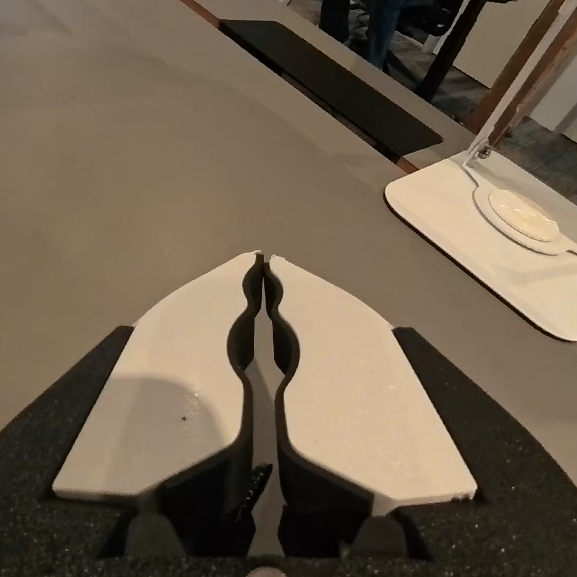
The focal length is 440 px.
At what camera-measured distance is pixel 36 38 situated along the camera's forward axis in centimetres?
31.7

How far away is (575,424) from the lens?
0.243 m

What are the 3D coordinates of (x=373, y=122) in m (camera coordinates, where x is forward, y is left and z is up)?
(0.427, -0.078, 0.160)

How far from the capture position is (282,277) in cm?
11.3

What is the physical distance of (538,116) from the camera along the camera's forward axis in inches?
129.07

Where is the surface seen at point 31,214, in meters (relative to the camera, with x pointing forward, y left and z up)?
(0.206, 0.125, 0.036)

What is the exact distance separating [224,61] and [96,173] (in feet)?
0.722

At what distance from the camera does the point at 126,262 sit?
0.208m

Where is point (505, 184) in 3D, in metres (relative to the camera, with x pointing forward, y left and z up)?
(0.417, -0.197, 0.097)

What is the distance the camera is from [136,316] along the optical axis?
189mm

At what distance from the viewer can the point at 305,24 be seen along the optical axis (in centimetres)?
56.5

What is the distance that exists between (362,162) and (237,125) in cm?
10.5

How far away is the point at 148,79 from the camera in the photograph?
331 mm

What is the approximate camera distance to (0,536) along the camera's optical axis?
55 mm
